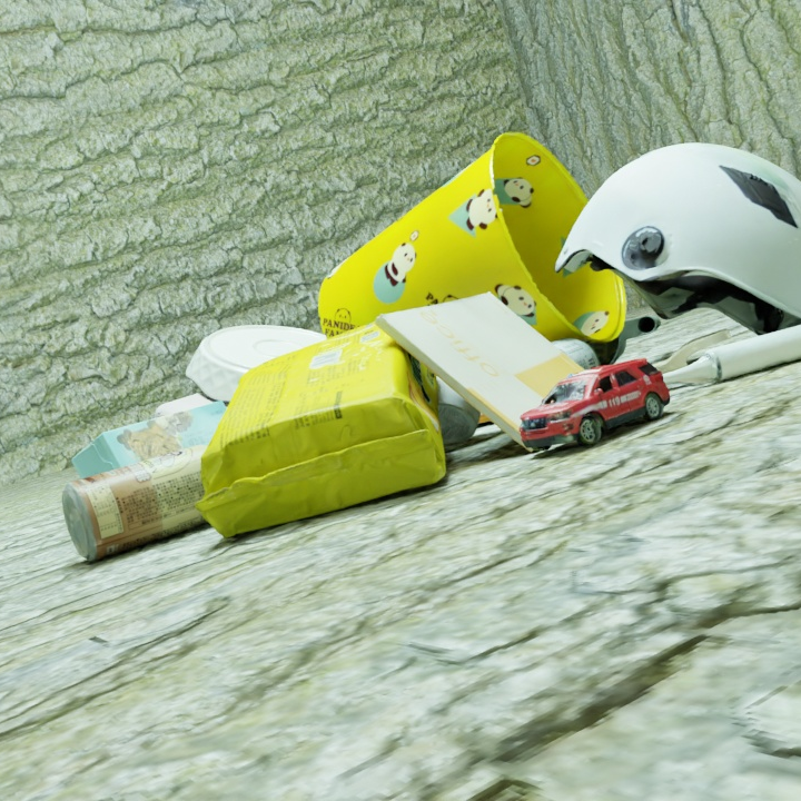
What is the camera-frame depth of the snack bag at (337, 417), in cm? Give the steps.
Edges: (202, 458), (436, 395)
Real span parallel to the image plane ≈ 17.5 cm
Span in the image = √((436 - 202)² + (458 - 395)²) = 242 px
Focal length ≈ 1020 px
Depth = focal length · real span / span in the image = 1020 · 17.5 / 242 = 73.8 cm
